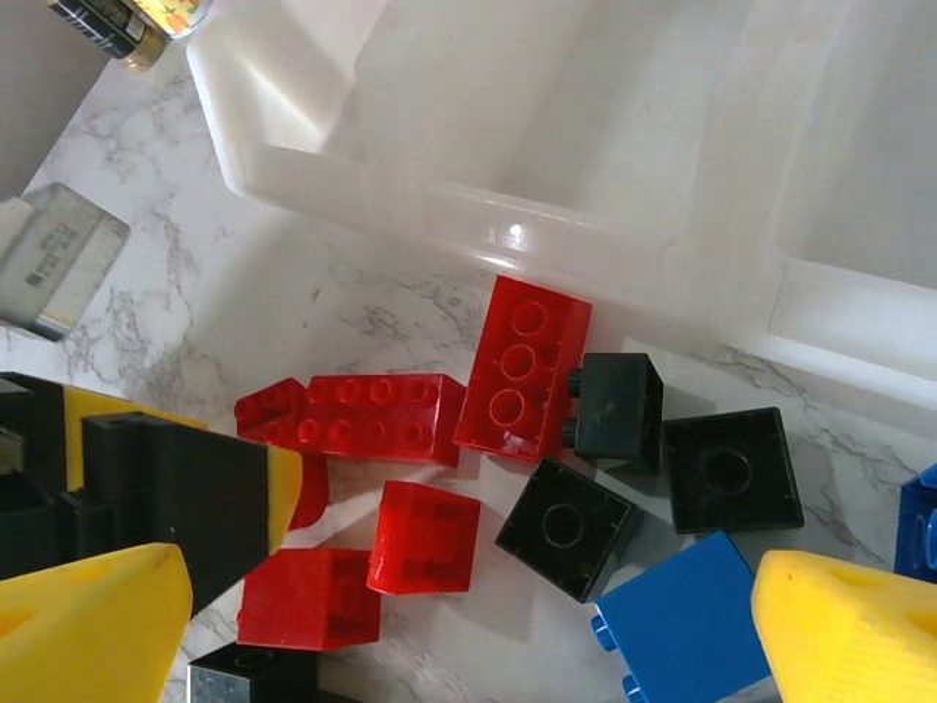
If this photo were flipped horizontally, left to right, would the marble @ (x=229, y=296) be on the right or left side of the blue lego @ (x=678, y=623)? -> right
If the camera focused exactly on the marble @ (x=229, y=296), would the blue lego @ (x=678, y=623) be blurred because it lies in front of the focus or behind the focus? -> in front of the focus
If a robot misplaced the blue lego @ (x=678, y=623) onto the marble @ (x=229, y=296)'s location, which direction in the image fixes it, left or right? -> right
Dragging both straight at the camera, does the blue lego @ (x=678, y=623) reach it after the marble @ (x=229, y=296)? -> no
